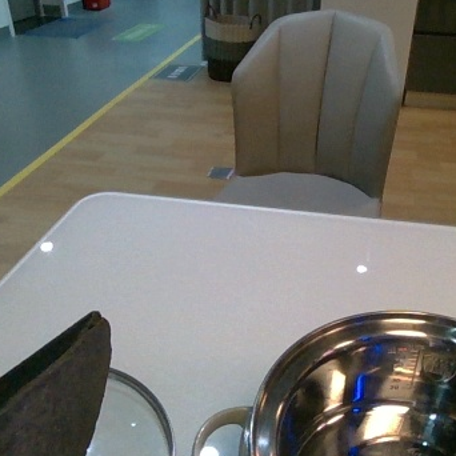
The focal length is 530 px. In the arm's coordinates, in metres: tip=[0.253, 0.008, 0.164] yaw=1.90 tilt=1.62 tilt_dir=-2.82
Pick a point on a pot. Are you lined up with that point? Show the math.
Pot: at (427, 431)
Going straight down, the gripper lands: below the picture
Gap right in the picture ≈ 0.120 m
Gap up in the picture ≈ 0.220 m
Picture right, in the arm's axes = (cos(yaw), sin(yaw)) = (cos(1.90), sin(1.90)) = (-0.323, 0.946)
Picture up, in the arm's axes = (-sin(yaw), cos(yaw)) = (-0.946, -0.323)
Move = gap right × picture right + gap up × picture up = 0.120 × (-0.323, 0.946) + 0.220 × (-0.946, -0.323) = (-0.247, 0.042) m
New position = tip + move = (0.253, 0.008) + (-0.247, 0.042) = (0.006, 0.050) m
Distance to move = √((-0.247)² + 0.042²) = 0.251 m
Lined up (within 0.02 m)? 0.251 ≥ 0.02, so no
